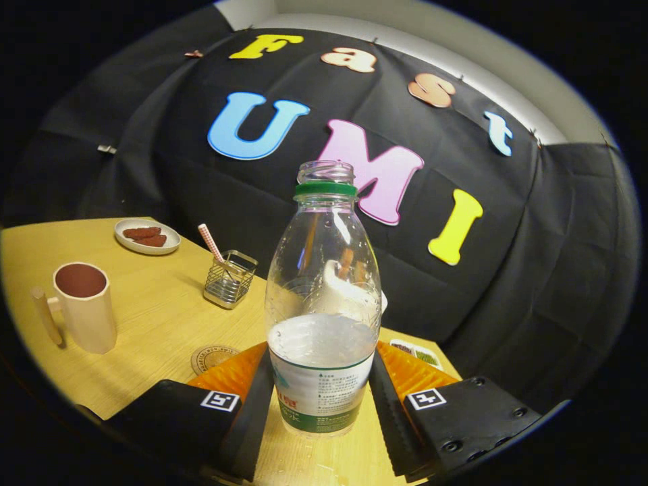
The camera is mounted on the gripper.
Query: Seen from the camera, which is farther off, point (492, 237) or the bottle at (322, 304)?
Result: point (492, 237)
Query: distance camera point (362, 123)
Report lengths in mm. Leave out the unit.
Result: 623
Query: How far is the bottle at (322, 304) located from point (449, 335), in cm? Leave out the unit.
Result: 90.3
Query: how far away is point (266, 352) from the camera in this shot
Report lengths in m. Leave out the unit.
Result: 0.120
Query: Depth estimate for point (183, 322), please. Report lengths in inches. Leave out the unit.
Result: 10.9
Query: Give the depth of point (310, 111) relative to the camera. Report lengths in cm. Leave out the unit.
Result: 61.3
